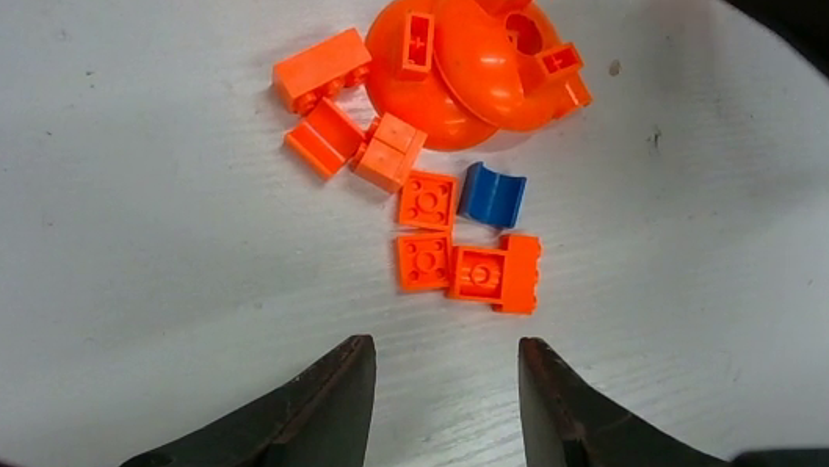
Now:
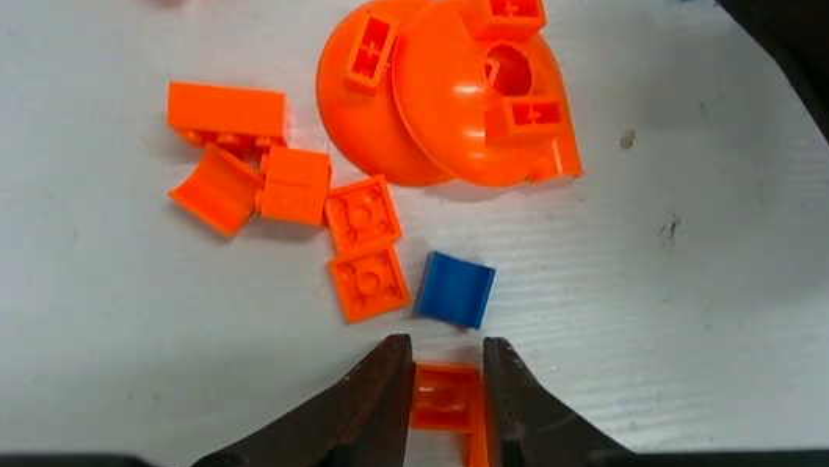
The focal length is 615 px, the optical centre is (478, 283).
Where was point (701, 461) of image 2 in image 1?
on the gripper
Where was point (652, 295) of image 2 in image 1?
[646, 194]
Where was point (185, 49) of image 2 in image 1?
[254, 5]
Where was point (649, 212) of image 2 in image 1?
[637, 126]
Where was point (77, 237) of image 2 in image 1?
[177, 171]
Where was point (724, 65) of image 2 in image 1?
[681, 4]
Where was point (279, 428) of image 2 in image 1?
on the gripper
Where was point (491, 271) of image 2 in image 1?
[522, 180]
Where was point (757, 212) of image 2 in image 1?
[718, 122]
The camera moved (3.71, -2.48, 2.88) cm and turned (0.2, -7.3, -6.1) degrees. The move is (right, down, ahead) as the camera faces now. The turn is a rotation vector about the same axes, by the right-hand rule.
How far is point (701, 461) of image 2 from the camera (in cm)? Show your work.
Same point in image 1: it moves with the camera, so can't triangulate
Depth by eye ~ 3.4 cm
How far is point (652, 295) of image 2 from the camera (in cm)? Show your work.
Same point in image 1: (646, 194)
Lens distortion: small
Corrected for the turn = (646, 194) rotated by (-0.2, 7.3, 6.1) degrees = (742, 216)
Shift in x = 742 - 652 = 90 px
Pixels from centre = 742 - 478 = 264 px
Depth = (focal length * move right - pixels from centre * move ahead) / shift = (615 * 3.71 - 264 * 2.88) / 90 = (2281.65 - 760.32) / 90 = 1521.33 / 90 = 16.9 cm
